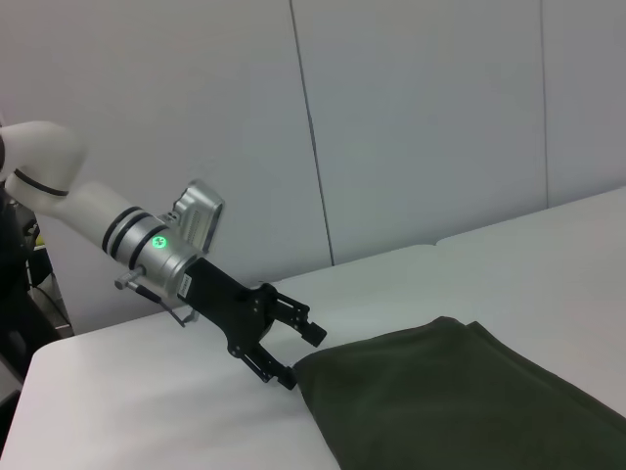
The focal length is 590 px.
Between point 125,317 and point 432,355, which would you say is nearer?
point 432,355

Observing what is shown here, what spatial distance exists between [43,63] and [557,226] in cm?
76.5

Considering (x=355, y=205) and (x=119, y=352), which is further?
(x=355, y=205)

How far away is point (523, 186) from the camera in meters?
1.006

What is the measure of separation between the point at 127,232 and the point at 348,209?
44.2cm

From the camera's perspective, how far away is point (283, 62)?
32.99 inches

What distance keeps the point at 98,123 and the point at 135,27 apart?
136mm

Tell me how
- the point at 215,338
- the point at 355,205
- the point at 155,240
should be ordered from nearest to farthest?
1. the point at 155,240
2. the point at 215,338
3. the point at 355,205

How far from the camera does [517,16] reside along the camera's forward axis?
89.9 cm

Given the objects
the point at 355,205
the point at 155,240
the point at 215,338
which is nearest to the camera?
the point at 155,240

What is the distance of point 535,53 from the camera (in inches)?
36.50

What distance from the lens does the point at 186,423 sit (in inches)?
23.51

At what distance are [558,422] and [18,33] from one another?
750 mm

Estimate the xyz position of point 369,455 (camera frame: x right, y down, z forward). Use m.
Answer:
(0.042, 0.184, 0.502)

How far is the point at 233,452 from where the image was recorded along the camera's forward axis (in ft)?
1.772

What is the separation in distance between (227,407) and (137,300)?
1.159ft

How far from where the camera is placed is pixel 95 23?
76.6 centimetres

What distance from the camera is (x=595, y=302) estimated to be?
26.61 inches

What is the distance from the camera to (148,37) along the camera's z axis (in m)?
0.787

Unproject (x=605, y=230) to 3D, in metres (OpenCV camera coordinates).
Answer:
(0.416, -0.009, 0.869)

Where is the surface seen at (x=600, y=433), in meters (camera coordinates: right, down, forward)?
(0.224, 0.157, 0.477)

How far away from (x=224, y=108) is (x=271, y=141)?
0.082 m

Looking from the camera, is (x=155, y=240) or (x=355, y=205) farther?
(x=355, y=205)
